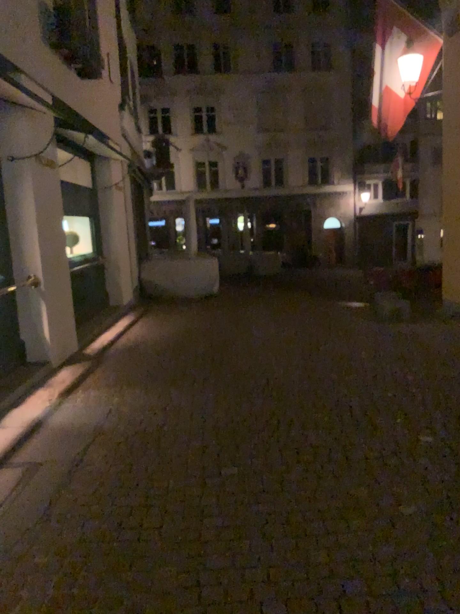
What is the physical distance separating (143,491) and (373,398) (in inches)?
88.2

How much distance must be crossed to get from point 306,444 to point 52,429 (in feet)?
6.15

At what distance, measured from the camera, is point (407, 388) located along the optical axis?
456 cm

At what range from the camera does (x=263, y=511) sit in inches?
107

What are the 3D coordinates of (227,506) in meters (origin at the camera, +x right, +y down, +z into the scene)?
(-0.01, 1.11, 2.79)

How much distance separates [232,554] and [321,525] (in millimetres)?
484

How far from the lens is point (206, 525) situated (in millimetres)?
2609

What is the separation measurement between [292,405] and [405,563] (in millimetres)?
2050

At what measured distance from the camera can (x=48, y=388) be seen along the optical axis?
15.8 ft

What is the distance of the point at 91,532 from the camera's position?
2545 millimetres

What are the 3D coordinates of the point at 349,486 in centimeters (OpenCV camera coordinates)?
(69, 106, 292)

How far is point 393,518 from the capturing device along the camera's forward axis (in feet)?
8.54

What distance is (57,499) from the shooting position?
2.84 metres

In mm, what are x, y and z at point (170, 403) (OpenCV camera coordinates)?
(-508, 886, 4445)

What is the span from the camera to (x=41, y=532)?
2.54m

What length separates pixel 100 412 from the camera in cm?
420
